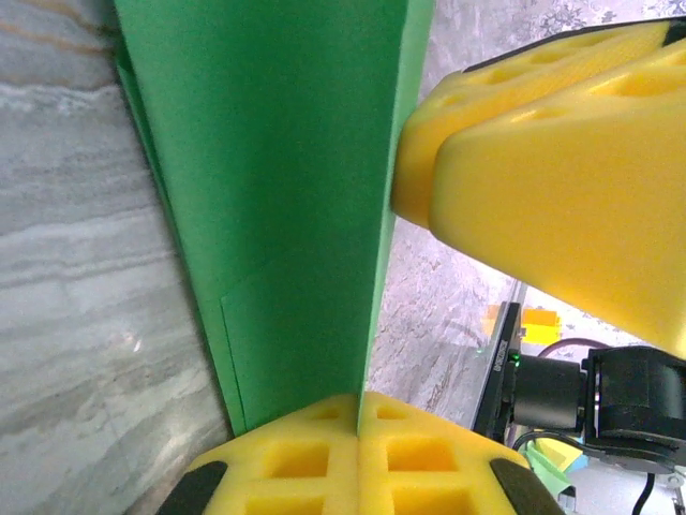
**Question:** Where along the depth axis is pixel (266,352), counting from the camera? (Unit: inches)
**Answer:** 3.1 inches

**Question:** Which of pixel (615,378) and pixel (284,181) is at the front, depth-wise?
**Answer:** pixel (284,181)

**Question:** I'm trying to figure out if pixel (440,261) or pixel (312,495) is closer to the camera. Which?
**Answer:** pixel (312,495)

